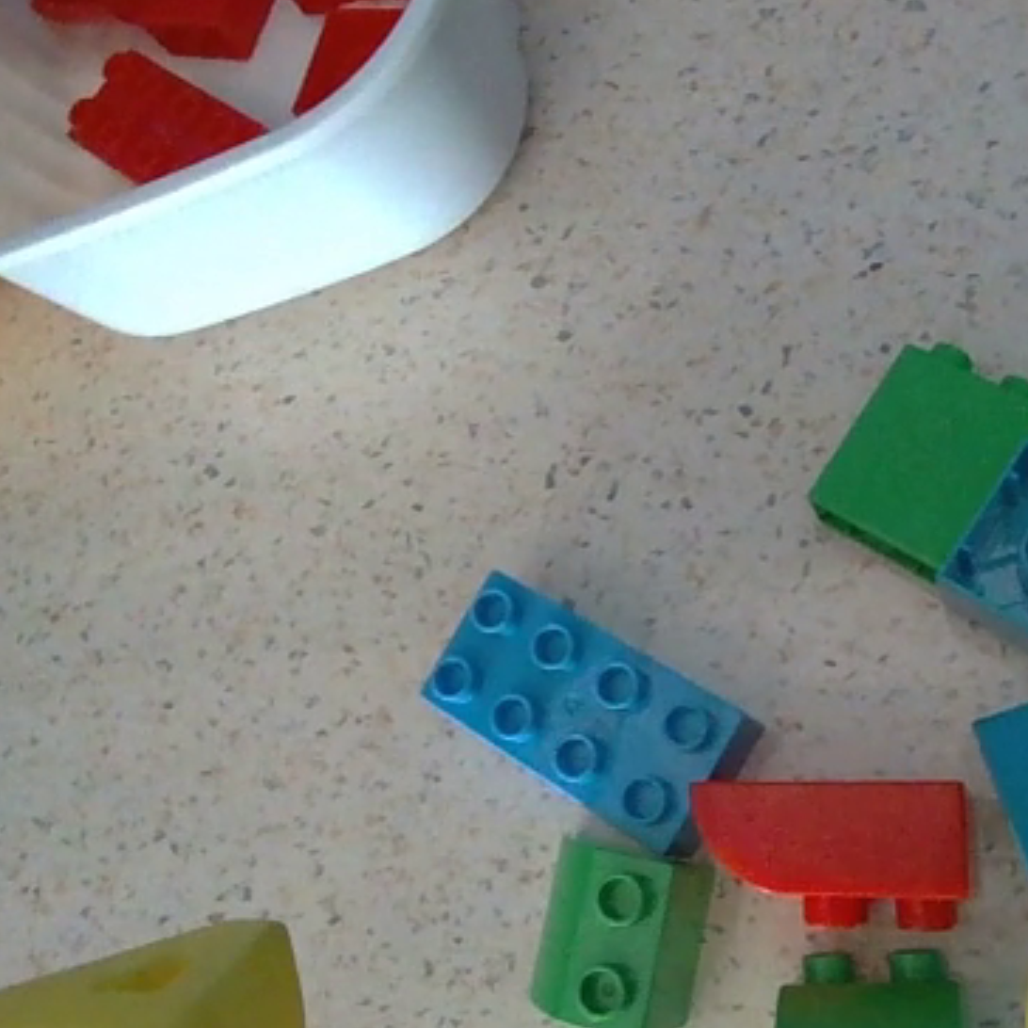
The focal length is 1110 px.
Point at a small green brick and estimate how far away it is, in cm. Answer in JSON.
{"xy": [625, 913], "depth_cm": 19.7}
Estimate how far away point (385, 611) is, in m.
0.263
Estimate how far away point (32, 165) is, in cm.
31.3
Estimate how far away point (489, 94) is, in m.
0.256
